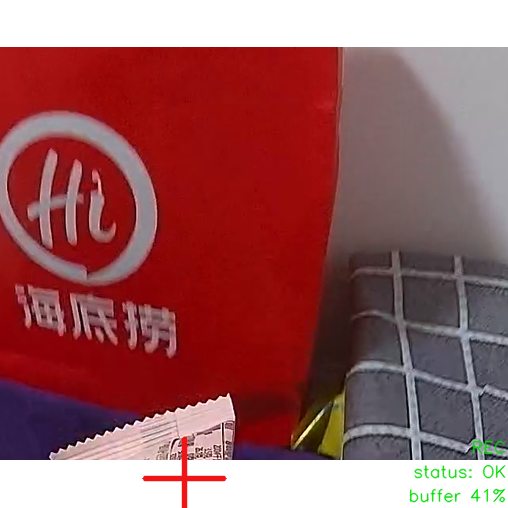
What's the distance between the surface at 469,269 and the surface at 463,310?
A string stretched from the surface at 469,269 to the surface at 463,310 would measure 1.2 inches.
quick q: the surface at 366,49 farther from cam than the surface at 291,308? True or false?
true
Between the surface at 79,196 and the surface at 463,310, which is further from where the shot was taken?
Depth comparison of the surface at 463,310 and the surface at 79,196: the farther is the surface at 463,310.
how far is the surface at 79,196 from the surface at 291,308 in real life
The distance from the surface at 291,308 to the surface at 79,196 is 4.2 inches.
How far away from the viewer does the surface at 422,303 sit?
Measured from the camera, the surface at 422,303 is 11.3 inches away.
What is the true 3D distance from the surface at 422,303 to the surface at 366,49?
Between the surface at 422,303 and the surface at 366,49, the distance is 6.2 inches.
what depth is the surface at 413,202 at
The distance from the camera to the surface at 413,202 is 12.4 inches.
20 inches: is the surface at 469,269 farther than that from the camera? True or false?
false
